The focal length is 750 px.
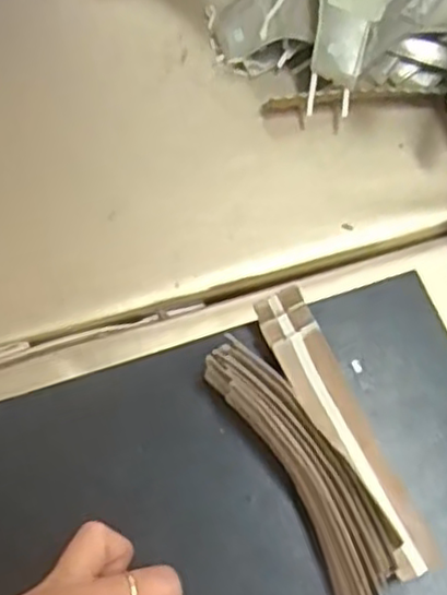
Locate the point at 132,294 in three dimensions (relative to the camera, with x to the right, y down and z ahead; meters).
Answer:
(-0.049, -0.001, 0.406)

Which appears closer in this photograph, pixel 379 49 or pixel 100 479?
pixel 100 479

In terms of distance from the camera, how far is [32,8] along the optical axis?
0.505m

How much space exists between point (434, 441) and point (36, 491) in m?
0.189

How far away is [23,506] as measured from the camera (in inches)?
13.43

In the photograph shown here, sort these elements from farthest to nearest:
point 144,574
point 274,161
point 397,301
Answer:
point 274,161, point 397,301, point 144,574

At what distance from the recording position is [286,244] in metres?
0.425

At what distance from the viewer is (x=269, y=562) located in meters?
0.330

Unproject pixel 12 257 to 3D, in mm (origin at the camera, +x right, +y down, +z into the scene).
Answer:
(-114, -21, 409)

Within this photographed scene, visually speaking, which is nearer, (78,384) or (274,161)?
(78,384)

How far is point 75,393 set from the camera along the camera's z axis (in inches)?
14.22

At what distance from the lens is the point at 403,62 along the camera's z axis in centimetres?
46.6

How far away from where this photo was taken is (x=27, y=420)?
0.354 metres

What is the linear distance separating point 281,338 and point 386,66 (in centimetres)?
20.3

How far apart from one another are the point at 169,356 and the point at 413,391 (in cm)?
12.1

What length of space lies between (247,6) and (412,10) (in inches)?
4.35

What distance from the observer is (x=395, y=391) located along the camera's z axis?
1.209ft

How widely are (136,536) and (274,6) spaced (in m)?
0.307

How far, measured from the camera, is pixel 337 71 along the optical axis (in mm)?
446

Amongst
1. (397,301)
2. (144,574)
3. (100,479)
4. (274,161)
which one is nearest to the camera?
(144,574)

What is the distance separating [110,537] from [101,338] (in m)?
0.120

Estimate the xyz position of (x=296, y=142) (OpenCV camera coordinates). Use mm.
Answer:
(43, -90, 449)

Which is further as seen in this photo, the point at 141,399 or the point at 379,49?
the point at 379,49
